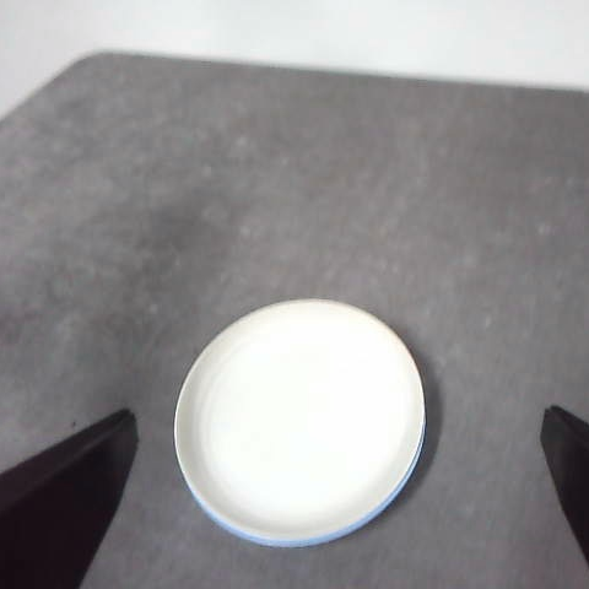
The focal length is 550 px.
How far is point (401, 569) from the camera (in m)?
0.392
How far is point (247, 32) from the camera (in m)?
0.842
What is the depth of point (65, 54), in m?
1.012
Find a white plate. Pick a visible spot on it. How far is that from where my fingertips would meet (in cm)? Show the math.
Where the fingertips would meet: pixel (343, 425), depth ~ 12.3 cm
White plate: pixel (300, 422), depth ~ 46.4 cm
Ahead = object depth - fingertip depth = 46.4 - 12.3 = 34.1 cm
Right of the fingertips ~ -3.3 cm
Down from the fingertips ~ 8.0 cm
Straight-line distance = sqrt(ahead**2 + right**2 + down**2) = sqrt(34.1**2 + (-3.3)**2 + 8.0**2) = 35.2 cm
